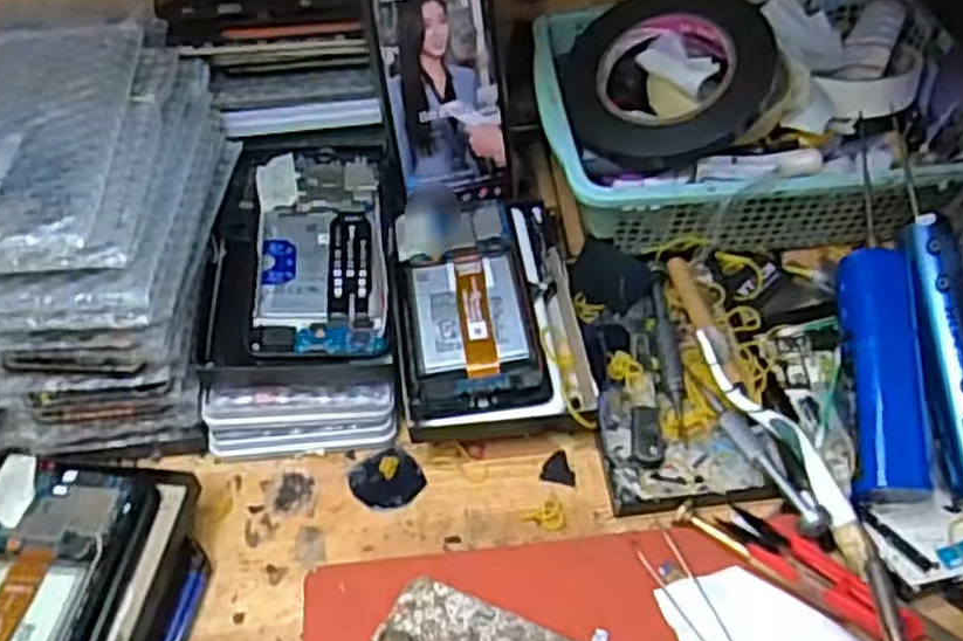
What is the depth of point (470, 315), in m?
0.507
